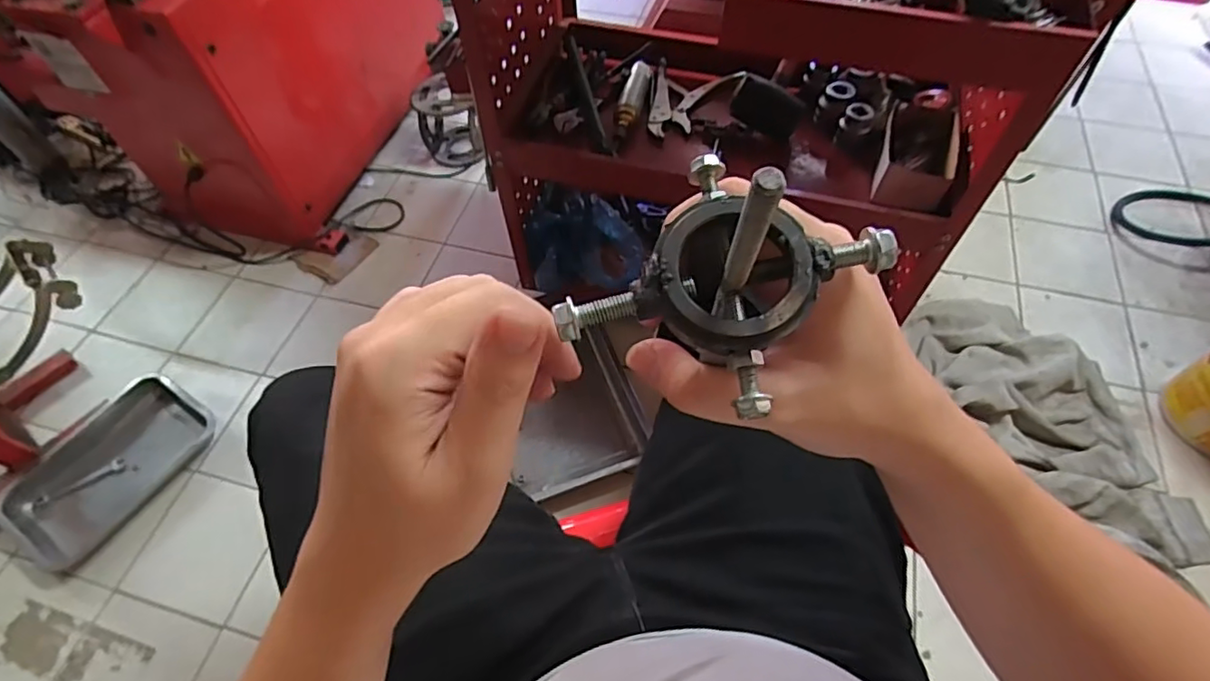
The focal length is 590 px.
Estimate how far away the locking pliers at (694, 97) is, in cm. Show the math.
Opposite edges: (655, 73), (747, 73)
Physical span across the view ~ 14.6 cm
Apparent span = 747 - 655 = 92 px
Distance = focal length * physical span / apparent span = 590 * 14.6 / 92 = 93.6 cm
